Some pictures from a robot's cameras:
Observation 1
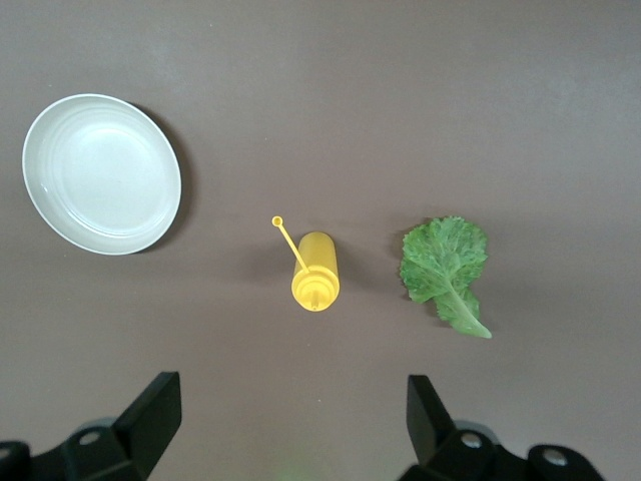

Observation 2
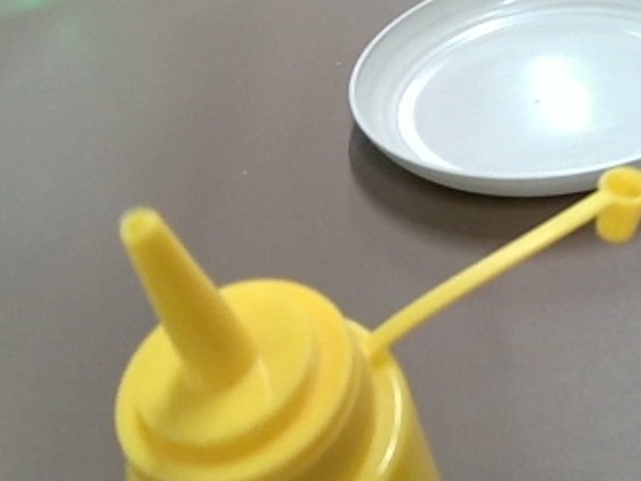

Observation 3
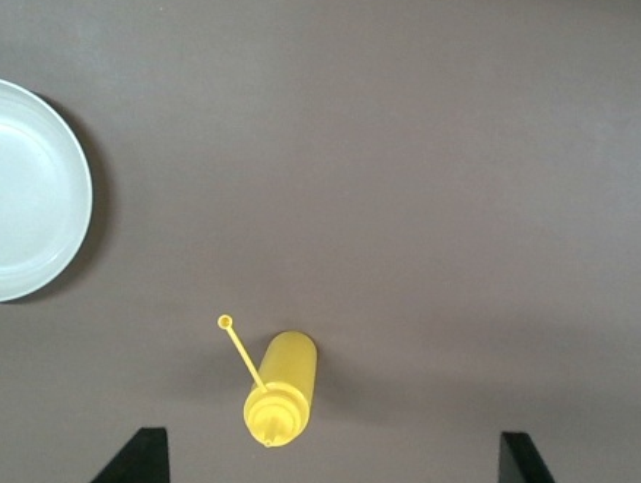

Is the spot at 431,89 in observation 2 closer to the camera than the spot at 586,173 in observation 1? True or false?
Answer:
True
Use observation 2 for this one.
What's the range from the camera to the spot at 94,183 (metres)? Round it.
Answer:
0.45 metres
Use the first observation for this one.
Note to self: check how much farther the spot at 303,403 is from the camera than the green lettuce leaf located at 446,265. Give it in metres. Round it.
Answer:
0.09 metres
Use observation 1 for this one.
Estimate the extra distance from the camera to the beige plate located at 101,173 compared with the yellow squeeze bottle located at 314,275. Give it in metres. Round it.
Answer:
0.12 metres
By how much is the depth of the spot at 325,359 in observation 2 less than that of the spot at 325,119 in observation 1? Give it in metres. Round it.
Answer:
0.36 metres
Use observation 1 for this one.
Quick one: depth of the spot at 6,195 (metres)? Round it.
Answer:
0.51 metres
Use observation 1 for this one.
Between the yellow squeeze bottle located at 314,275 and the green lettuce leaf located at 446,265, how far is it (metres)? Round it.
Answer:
0.21 metres
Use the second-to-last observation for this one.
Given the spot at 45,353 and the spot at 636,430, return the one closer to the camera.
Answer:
The spot at 636,430
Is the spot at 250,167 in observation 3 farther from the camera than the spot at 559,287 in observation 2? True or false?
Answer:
True
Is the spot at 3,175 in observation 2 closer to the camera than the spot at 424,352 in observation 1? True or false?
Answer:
True
